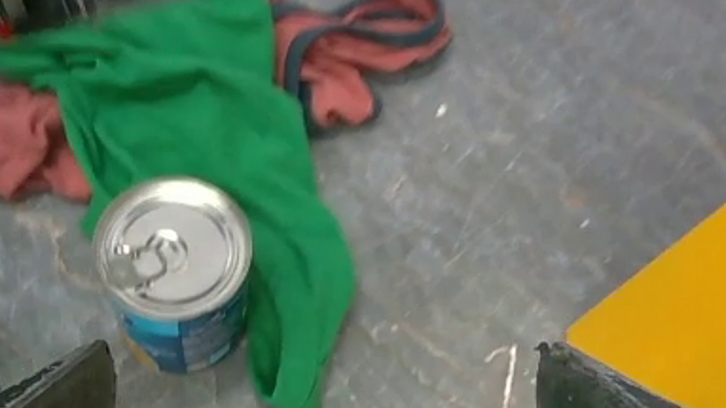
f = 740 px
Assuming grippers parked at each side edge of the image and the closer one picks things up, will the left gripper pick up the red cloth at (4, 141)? yes
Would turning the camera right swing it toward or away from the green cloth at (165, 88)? away from
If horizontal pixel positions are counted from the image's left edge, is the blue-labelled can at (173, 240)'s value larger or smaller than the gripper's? smaller
